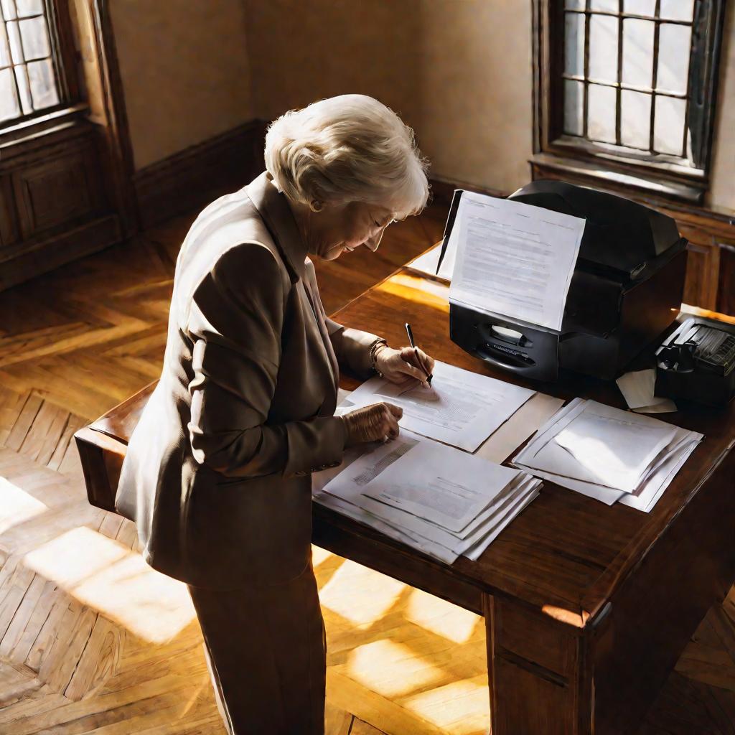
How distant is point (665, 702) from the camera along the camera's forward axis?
8.43ft

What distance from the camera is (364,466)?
209 cm

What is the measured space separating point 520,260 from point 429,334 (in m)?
0.41

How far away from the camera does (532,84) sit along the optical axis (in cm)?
501

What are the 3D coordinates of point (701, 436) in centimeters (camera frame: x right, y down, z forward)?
(75, 15, 213)

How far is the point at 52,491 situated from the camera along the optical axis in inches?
141

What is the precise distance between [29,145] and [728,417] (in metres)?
4.10

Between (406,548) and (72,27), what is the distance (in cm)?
431

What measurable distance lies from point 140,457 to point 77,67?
12.7ft

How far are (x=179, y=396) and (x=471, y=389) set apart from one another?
806 millimetres

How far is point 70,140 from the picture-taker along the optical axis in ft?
17.4

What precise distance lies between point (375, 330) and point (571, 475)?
2.54 ft

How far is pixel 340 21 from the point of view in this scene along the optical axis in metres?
5.61

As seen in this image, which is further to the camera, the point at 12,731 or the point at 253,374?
the point at 12,731

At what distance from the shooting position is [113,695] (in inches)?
107

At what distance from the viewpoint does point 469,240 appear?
2355 millimetres

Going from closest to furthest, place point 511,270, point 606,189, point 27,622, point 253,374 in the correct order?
point 253,374 → point 511,270 → point 27,622 → point 606,189

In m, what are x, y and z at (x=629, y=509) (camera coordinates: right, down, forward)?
(0.54, 0.29, 1.94)

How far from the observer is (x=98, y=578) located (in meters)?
3.17

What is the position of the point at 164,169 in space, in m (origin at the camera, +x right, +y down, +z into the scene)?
(-1.25, -1.21, 5.81)

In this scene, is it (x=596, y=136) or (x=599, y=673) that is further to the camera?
(x=596, y=136)

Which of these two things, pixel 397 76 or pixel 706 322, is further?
pixel 397 76

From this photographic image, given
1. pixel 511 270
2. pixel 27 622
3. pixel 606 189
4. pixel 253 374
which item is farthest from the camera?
pixel 606 189
